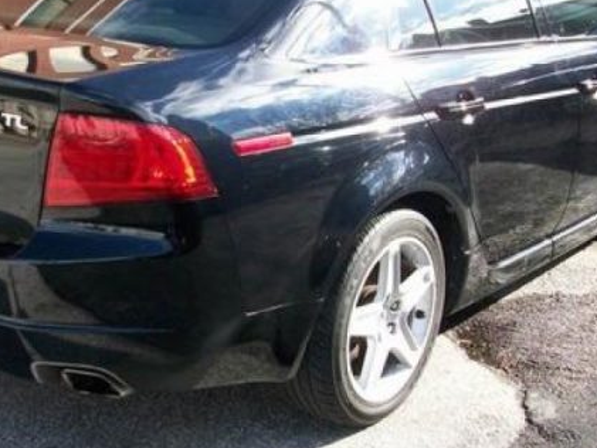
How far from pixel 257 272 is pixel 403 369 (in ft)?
2.89

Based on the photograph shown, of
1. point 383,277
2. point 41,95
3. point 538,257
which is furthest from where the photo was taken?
point 538,257

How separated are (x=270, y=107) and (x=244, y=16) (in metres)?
0.42

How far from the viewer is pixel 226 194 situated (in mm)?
3185

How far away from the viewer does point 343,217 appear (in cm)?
351

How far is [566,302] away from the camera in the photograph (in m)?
5.07

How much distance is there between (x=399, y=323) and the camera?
12.8ft

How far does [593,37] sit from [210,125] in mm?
2303

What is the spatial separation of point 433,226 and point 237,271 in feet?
3.34

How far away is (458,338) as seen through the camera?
15.3 ft

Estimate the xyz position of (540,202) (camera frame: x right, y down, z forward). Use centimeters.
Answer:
(93, -9, 456)

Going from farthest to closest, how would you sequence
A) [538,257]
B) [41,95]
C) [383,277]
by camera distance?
[538,257]
[383,277]
[41,95]

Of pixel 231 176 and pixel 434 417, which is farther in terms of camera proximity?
pixel 434 417

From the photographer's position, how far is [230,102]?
326 cm

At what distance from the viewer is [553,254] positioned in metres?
4.80

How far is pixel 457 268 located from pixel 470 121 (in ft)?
1.74

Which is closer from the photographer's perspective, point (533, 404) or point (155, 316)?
point (155, 316)

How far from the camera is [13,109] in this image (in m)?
3.14

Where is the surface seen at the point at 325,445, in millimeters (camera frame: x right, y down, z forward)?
(85, 707, 3757)

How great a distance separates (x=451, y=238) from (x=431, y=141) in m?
0.44

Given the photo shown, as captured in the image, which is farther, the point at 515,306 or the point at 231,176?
the point at 515,306

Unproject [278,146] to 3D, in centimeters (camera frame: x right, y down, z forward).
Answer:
(-6, -22, 333)

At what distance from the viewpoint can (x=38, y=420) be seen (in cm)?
383
